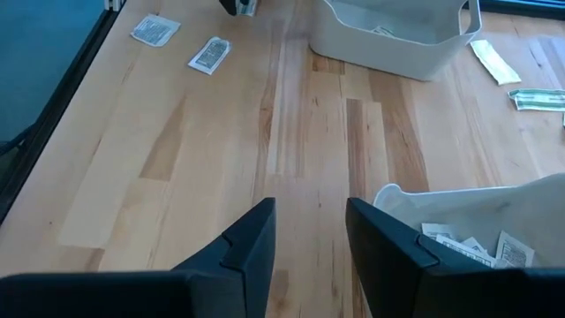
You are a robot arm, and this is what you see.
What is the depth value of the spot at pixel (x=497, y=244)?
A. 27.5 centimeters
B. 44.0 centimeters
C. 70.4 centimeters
A
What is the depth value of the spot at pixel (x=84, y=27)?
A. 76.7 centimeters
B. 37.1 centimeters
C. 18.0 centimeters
B
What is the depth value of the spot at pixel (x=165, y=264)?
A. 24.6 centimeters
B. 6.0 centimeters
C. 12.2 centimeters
A
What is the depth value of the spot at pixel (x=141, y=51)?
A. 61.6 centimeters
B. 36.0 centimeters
B
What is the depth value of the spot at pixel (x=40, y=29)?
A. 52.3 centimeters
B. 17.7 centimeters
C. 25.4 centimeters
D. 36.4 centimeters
D
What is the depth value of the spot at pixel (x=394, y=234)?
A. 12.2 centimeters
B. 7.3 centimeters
B
